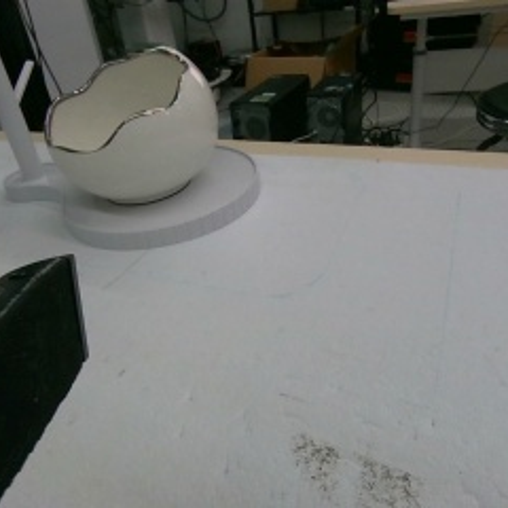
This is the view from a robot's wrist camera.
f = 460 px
width of the white egg-shaped bowl at (132, 125):
5 in.
